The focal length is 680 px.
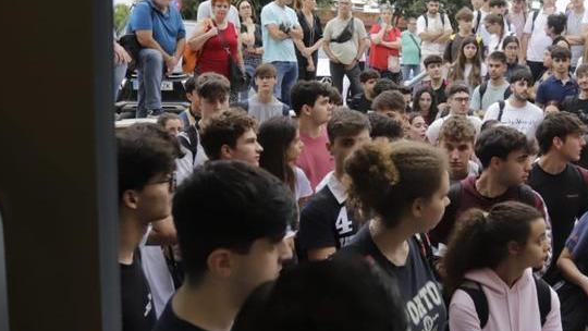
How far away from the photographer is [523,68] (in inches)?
250

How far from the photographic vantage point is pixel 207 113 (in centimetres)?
484

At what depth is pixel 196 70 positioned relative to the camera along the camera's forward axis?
7.85 m

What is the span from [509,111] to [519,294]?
365cm

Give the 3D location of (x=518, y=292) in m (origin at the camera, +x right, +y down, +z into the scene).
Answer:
(0.86, 0.49, 2.51)

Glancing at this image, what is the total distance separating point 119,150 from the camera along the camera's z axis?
7.16ft

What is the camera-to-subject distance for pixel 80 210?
3.48 ft

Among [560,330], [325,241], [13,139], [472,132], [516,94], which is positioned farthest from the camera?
[516,94]

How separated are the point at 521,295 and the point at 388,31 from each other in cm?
904

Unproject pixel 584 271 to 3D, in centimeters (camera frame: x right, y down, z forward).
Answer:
(151, 56, 338)

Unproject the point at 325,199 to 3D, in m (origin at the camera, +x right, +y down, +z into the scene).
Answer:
(0.15, 0.16, 3.20)

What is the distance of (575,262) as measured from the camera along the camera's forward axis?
134 inches

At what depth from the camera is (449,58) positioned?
9.89 m

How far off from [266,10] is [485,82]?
2.94m

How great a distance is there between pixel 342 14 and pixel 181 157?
19.1ft

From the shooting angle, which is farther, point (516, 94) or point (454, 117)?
point (516, 94)

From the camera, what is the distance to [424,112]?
697cm

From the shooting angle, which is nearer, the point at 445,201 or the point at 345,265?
the point at 345,265

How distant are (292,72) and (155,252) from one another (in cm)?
604

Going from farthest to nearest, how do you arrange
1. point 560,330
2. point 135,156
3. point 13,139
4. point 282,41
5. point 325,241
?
point 282,41 → point 325,241 → point 560,330 → point 135,156 → point 13,139

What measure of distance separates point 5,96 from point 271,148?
255cm

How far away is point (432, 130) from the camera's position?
18.1ft
